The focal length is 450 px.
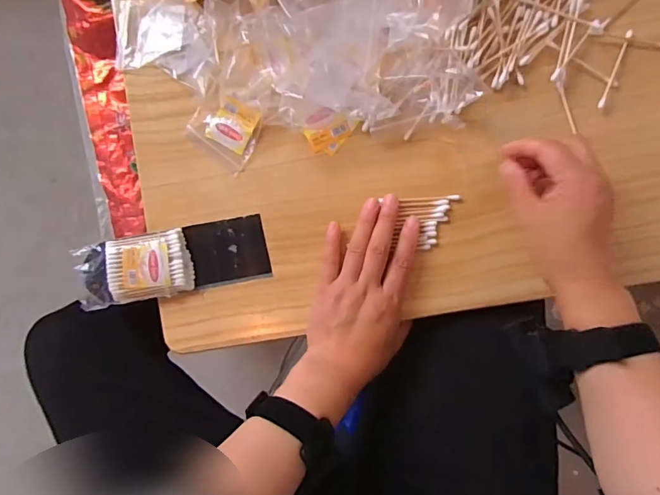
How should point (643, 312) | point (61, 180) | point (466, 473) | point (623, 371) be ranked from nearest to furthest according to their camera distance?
point (623, 371) < point (466, 473) < point (643, 312) < point (61, 180)

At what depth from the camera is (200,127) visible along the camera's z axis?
42.0 cm

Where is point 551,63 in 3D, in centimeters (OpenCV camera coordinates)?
(19.1, -15.9, 39.1)

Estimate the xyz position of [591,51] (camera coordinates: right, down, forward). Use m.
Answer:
(0.229, -0.172, 0.399)

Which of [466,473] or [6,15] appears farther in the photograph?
[6,15]

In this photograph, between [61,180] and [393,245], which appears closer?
[393,245]

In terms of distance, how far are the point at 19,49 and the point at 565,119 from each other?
47.36 inches

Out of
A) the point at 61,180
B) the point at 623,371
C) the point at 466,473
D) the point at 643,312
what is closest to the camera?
the point at 623,371

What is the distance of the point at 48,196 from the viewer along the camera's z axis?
3.164 ft

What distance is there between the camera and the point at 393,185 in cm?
41.1

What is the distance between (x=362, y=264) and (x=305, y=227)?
67mm

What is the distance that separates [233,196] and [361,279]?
0.144 metres

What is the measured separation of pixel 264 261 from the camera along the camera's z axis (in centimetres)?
41.6

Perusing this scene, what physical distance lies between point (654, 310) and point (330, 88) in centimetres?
81.6

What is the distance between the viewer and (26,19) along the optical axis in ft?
3.435

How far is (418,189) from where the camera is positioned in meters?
0.410

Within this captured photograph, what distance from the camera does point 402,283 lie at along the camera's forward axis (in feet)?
1.273

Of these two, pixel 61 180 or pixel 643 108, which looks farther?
pixel 61 180

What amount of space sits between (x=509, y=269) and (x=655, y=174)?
0.147 m

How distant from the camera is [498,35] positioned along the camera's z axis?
39.1 cm

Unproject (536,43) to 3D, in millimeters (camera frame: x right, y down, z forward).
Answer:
(179, -177, 392)

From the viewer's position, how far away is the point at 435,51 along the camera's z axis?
0.395m

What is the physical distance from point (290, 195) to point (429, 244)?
0.134 m
